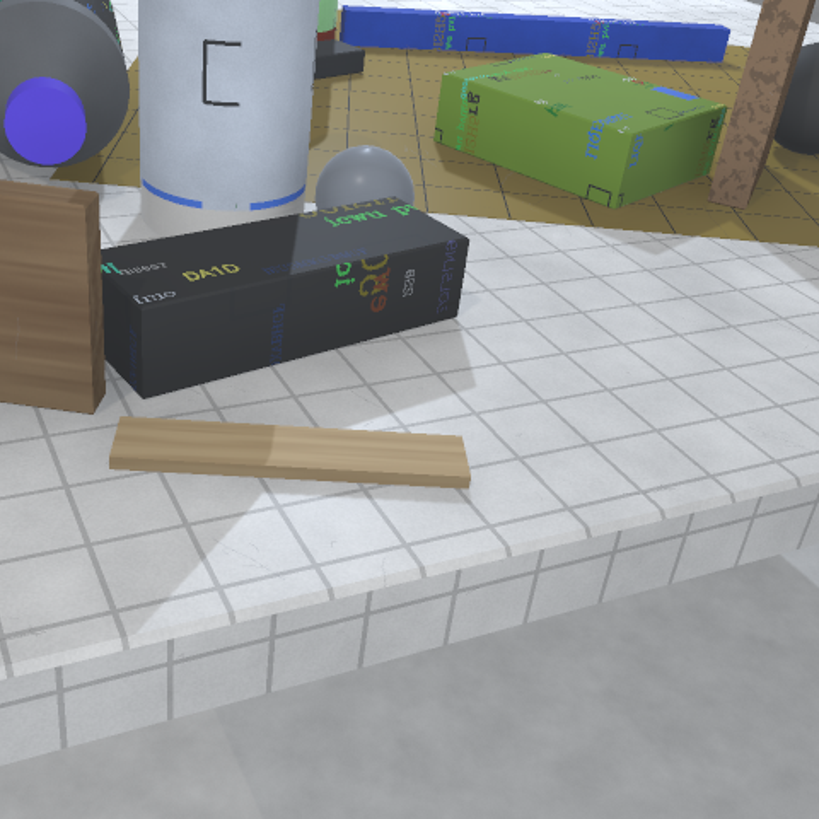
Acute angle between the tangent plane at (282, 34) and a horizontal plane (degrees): 90 deg
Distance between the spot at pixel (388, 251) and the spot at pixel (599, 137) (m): 0.176 m
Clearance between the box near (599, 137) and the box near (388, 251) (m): 0.134 m
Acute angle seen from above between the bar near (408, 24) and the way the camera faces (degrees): 73 deg
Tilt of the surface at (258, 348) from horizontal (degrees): 90 deg
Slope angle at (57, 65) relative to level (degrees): 37 deg
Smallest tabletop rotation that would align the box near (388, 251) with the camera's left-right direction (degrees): 38 deg
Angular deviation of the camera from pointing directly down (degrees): 59 deg
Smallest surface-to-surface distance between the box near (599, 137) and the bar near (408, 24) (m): 0.137 m
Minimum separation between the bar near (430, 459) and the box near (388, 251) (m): 0.015 m
